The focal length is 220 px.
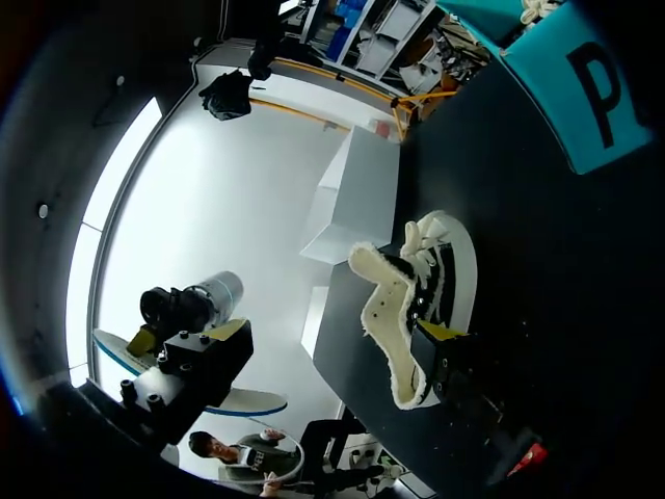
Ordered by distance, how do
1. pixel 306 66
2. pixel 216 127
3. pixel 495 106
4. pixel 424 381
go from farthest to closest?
pixel 216 127 > pixel 306 66 > pixel 495 106 > pixel 424 381

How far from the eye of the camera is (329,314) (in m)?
0.70

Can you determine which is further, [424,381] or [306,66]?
[306,66]

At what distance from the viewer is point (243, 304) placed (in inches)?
57.86

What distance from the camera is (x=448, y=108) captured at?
0.35m

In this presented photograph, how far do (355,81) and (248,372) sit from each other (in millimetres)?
2703

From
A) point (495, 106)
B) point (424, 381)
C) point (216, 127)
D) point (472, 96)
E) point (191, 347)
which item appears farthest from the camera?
point (216, 127)

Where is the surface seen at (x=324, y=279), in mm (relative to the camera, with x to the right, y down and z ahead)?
(-73, 238, 1672)

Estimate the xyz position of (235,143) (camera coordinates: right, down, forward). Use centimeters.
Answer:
(-87.0, -91.5, 163.1)

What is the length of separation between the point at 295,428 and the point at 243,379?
2.100 feet

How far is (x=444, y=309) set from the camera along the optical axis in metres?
0.21

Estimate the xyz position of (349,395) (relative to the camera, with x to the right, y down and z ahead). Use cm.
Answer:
(3.5, 33.3, 41.3)

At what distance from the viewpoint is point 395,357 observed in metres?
0.24

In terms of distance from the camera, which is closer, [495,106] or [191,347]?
[191,347]

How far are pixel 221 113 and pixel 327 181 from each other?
3.518 feet

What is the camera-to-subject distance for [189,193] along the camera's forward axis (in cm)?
146.9

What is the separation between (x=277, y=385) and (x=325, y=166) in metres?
1.85

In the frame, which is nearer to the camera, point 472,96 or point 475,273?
point 475,273

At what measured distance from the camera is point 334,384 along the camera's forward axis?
1.664ft

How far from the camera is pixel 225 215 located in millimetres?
1534

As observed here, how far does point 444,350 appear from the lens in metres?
0.07

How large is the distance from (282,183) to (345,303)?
1.36 meters

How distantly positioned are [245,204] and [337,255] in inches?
48.01
